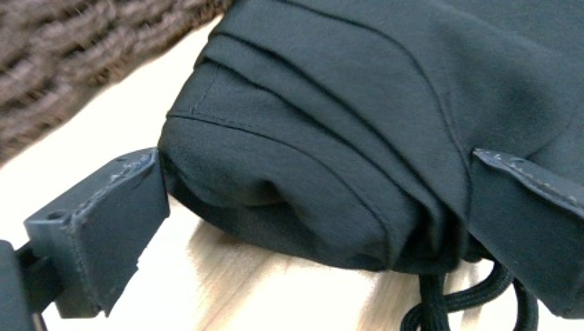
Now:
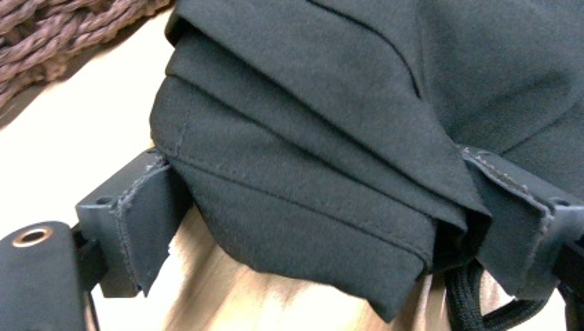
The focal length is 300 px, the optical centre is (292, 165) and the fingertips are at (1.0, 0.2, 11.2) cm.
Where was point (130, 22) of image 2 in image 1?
[178, 33]
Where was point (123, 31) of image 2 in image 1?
[173, 40]
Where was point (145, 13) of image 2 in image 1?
[191, 24]
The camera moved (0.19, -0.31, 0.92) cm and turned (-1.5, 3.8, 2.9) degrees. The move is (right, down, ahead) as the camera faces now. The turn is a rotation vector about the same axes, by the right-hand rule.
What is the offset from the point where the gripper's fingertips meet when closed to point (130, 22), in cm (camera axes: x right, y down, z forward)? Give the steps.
Same point in image 1: (178, 33)
Lens distortion: small
Corrected for the turn = (178, 33) rotated by (1.5, -3.8, -2.9) degrees = (146, 26)
Shift in x = 146 − 130 = 16 px
Pixels from centre = 146 − 292 = -146 px
Depth = (focal length × move right − pixels from centre × move ahead) ÷ shift = (300 × 0.19 − (-146) × 0.92) ÷ 16 = (57 − (-134.32)) ÷ 16 = 191.32 ÷ 16 = 12.0 cm
Right of the camera = (x − centre x) × depth ÷ focal length = (130 − 292) × 12.0 ÷ 300 = -6.5 cm
Down from the camera = (y − centre y) × depth ÷ focal length = (22 − 165) × 12.0 ÷ 300 = -5.7 cm
From the fingertips = (right, down, depth) − fingertips = (-6.5, -5.7, 12.0) − (1.0, 0.2, 11.2) = (-7.5, -5.9, 0.8) cm
If I closed now, would that point be between the fingertips? no
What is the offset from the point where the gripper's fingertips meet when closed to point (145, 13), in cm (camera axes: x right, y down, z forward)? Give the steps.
Same point in image 1: (191, 24)
Lens distortion: small
Corrected for the turn = (191, 24) rotated by (1.5, -3.8, -2.9) degrees = (159, 16)
Shift in x = 159 − 145 = 14 px
Pixels from centre = 159 − 292 = -133 px
Depth = (focal length × move right − pixels from centre × move ahead) ÷ shift = (300 × 0.19 − (-133) × 0.92) ÷ 14 = (57 − (-122.36)) ÷ 14 = 179.36 ÷ 14 = 12.8 cm
Right of the camera = (x − centre x) × depth ÷ focal length = (145 − 292) × 12.8 ÷ 300 = -6.3 cm
Down from the camera = (y − centre y) × depth ÷ focal length = (13 − 165) × 12.8 ÷ 300 = -6.5 cm
From the fingertips = (right, down, depth) − fingertips = (-6.3, -6.5, 12.8) − (1.0, 0.2, 11.2) = (-7.3, -6.7, 1.6) cm
If I closed now, would that point be between the fingertips? no
